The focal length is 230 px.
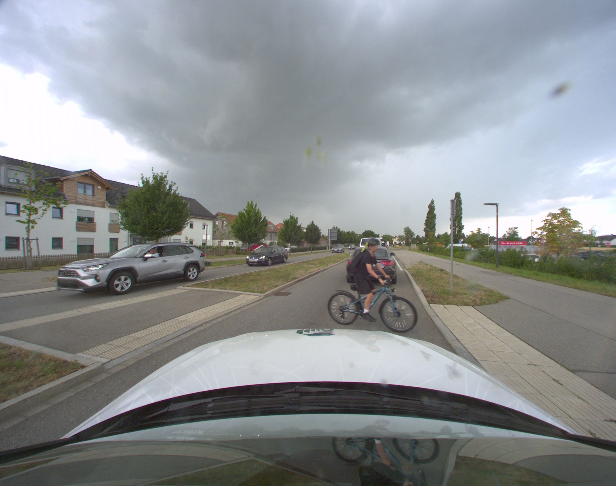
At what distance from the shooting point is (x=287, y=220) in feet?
129

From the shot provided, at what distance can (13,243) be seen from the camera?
19.7m

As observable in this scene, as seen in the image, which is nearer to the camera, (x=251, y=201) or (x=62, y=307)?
(x=62, y=307)

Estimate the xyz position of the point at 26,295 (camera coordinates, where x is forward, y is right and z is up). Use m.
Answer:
(7.38, -9.13, -1.72)

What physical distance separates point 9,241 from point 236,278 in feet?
80.0

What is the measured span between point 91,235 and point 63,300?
24.5 m

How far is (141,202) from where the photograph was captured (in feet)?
50.6

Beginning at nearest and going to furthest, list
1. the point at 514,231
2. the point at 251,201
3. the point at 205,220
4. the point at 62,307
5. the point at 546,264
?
the point at 62,307
the point at 546,264
the point at 251,201
the point at 205,220
the point at 514,231

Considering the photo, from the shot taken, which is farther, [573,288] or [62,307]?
[573,288]

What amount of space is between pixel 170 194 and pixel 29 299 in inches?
449

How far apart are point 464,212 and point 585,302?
244ft

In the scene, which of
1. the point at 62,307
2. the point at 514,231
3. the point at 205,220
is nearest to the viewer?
the point at 62,307

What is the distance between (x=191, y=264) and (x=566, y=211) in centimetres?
2468

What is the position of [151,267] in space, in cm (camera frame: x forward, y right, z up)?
(808, -565, -89)

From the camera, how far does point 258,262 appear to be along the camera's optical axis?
16.4m

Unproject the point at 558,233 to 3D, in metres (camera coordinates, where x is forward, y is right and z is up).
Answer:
(16.58, 17.67, 0.61)

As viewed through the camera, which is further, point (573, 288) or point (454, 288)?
point (573, 288)

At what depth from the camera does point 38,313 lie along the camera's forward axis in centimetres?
521

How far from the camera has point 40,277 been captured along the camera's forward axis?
1215cm

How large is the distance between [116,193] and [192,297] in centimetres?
3162

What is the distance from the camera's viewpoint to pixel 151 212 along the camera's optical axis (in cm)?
1533

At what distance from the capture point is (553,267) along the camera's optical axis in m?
14.1

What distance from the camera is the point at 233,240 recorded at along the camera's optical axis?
59978 millimetres
